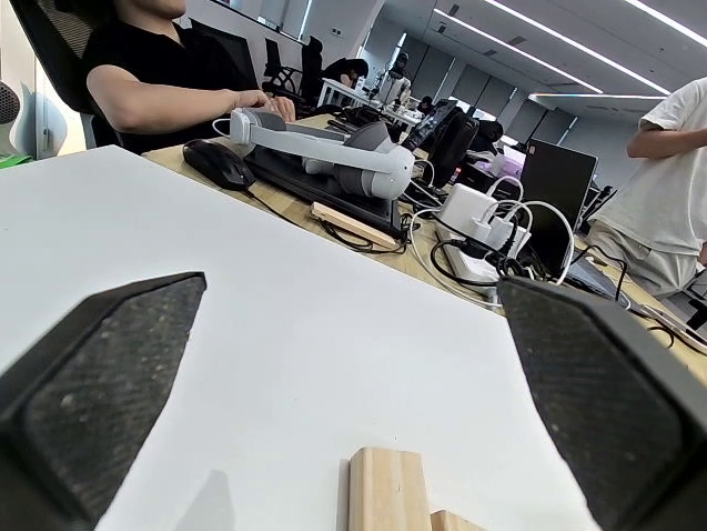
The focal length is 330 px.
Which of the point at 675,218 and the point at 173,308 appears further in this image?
the point at 675,218

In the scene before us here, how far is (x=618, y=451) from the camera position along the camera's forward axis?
52 mm

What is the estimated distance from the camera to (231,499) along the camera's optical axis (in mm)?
157

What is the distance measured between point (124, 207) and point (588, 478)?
38.7cm

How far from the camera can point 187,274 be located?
89 mm

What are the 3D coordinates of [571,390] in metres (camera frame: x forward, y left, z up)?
(0.064, -0.042, -0.024)

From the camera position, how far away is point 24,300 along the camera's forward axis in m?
0.202

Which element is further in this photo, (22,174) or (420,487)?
(22,174)

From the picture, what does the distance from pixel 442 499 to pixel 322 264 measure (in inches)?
9.76

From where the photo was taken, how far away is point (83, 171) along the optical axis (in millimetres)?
351

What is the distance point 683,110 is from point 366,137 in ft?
4.036

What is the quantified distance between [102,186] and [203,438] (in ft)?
0.971

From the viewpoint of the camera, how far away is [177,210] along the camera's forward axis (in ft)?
1.170

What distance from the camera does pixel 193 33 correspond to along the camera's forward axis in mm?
793

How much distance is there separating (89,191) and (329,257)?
9.63 inches

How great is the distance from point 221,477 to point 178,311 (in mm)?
126

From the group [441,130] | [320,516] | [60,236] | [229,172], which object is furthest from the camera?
[441,130]

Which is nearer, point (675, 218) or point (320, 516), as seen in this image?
point (320, 516)

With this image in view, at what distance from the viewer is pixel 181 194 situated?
38.9cm

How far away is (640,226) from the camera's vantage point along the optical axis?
3.758 ft

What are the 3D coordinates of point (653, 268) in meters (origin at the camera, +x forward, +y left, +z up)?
(1.122, -1.001, -0.011)

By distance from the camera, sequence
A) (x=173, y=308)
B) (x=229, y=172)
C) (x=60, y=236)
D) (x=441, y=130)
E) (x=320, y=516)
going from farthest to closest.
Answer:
(x=441, y=130) → (x=229, y=172) → (x=60, y=236) → (x=320, y=516) → (x=173, y=308)

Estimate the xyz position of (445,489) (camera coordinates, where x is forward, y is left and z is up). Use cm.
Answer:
(20.3, -5.7, -13.8)
